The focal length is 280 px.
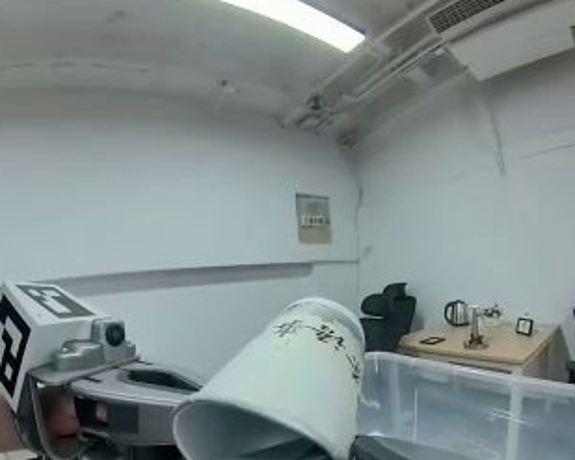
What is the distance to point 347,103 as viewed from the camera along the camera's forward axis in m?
2.808

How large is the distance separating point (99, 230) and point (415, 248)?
283.1 centimetres

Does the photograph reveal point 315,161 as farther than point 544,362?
Yes

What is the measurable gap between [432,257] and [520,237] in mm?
879

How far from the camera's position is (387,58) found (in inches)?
90.83

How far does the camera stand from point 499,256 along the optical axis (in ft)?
6.321

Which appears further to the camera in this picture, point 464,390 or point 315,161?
point 315,161

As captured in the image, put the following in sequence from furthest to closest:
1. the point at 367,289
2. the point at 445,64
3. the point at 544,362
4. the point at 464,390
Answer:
the point at 367,289
the point at 445,64
the point at 544,362
the point at 464,390

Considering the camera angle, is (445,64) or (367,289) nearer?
(445,64)

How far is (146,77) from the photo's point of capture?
2.320m

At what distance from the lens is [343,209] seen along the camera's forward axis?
3350 millimetres

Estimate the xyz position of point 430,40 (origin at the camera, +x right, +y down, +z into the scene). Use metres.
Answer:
(1.050, -1.606, 1.968)

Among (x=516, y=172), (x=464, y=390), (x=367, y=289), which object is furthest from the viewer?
(x=367, y=289)

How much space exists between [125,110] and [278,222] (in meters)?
1.702

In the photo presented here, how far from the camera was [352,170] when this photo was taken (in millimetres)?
3546

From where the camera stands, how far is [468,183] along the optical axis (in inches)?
88.85

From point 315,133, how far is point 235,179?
119.1cm

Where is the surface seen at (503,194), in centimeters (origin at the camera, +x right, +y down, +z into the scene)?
(177.0, -38.4, 195.5)

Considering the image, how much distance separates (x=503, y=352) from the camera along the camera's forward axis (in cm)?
111.0

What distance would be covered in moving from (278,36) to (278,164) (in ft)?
3.934

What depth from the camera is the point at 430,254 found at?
254.0 centimetres

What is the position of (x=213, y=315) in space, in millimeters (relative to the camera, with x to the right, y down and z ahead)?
(-668, 720, 2410)

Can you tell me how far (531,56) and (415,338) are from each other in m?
2.406
